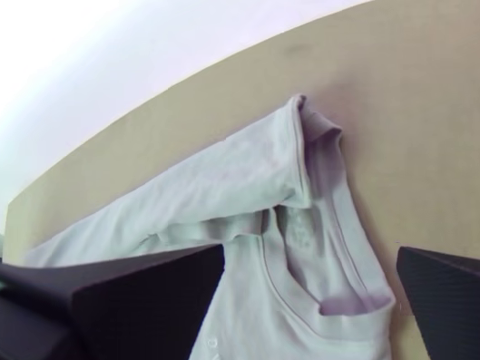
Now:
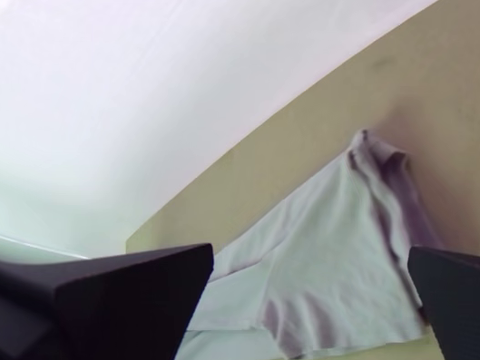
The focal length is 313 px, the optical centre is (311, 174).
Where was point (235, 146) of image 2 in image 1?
[130, 112]
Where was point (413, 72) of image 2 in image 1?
[326, 62]
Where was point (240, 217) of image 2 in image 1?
[121, 186]
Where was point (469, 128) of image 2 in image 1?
[374, 122]
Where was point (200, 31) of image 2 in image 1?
out of view
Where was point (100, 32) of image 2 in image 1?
out of view
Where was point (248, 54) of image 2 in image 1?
[166, 16]
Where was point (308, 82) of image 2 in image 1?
[218, 58]
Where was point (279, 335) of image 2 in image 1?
hidden
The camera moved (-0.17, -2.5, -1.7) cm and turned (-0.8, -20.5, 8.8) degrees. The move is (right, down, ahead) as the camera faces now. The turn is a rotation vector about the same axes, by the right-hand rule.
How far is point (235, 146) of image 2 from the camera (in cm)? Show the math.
In image 1: (130, 112)
Lens distortion: too large to triangulate
Depth ≈ 51.6 cm
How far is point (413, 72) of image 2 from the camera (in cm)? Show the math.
In image 1: (326, 62)
Lens distortion: too large to triangulate
Depth ≈ 31.5 cm
